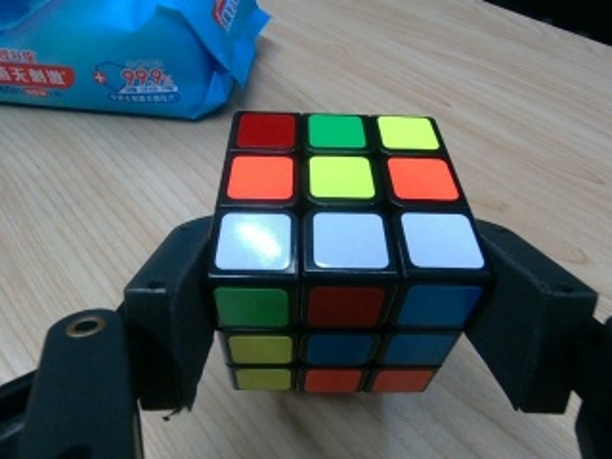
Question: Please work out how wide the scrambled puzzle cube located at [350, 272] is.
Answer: My estimate is 4.9 centimetres.

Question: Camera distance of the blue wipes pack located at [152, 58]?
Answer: Approximately 21.3 centimetres.

